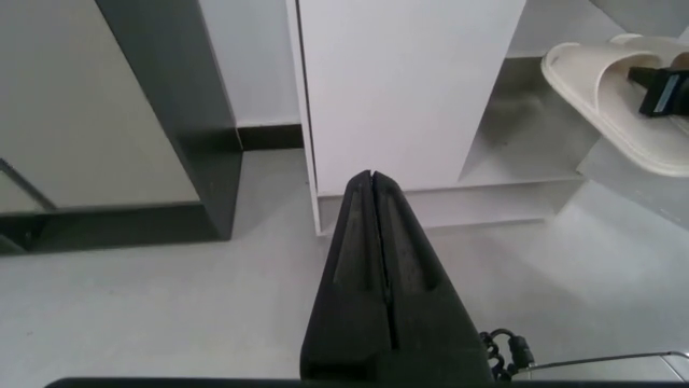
Query: What's the camera's distance to the slippers at pixel <608, 86>? (Unit: mm)
Result: 340
Query: How far is pixel <637, 289> from me, looking through this camera? (Unit: mm)
Result: 626
Query: Based on this photo, what's the distance between pixel <85, 287> and the slippers at pixel <608, 86>? (Unit: mm)
Result: 826
Query: Report the depth value at pixel <556, 55>. (Unit: mm)
Result: 384
Query: How far from the camera would you say pixel <85, 287> is? (Unit: mm)
Result: 630
Query: What's the distance to pixel <61, 361> from the camera position? (Unit: mm)
Result: 562
